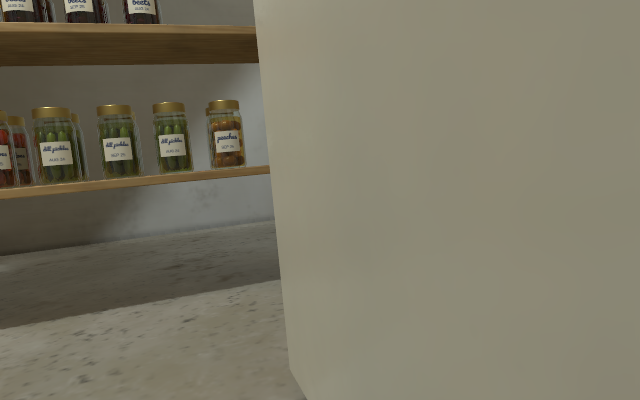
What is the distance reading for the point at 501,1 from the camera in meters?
0.14

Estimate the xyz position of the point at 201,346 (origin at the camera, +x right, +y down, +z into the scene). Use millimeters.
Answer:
(-205, 254, 737)

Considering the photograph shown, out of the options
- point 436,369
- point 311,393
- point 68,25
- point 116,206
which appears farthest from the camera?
point 116,206

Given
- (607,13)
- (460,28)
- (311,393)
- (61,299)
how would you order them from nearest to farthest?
(607,13)
(460,28)
(311,393)
(61,299)

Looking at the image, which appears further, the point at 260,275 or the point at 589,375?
the point at 260,275

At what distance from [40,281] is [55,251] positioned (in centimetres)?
63.0

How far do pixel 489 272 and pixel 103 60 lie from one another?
116.6 cm

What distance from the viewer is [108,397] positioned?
594mm

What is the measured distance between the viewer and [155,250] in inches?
66.75

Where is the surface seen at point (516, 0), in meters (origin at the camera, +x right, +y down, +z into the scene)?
(0.062, -0.063, 0.134)

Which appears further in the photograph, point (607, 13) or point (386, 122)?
point (386, 122)

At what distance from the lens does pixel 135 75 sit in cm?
202.2

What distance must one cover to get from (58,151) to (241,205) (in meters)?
1.35

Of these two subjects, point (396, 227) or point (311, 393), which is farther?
point (311, 393)

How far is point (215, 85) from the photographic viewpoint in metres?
2.15

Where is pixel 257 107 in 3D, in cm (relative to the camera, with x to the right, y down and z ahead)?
(-32.6, -48.3, 222.1)

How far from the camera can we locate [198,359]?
0.69 metres

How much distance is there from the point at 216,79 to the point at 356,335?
2.05 metres

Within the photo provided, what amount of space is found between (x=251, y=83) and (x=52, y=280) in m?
1.31

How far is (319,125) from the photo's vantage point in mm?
321

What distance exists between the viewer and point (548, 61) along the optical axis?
0.13m

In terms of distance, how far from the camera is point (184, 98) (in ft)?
6.89

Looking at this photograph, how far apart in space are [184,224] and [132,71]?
77.1 cm
